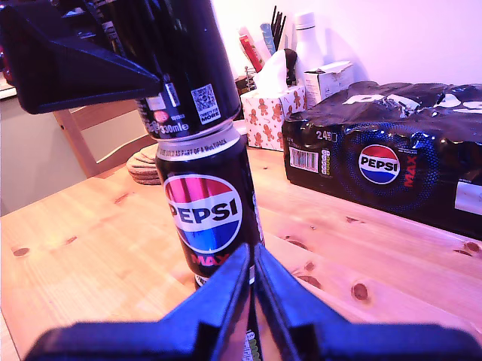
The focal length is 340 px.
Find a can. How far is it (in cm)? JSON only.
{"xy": [205, 173], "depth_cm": 21.6}
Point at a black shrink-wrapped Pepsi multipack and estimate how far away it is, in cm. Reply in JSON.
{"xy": [394, 148], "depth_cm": 44.6}
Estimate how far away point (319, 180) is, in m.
0.562
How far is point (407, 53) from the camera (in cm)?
65.1
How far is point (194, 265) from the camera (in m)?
0.256
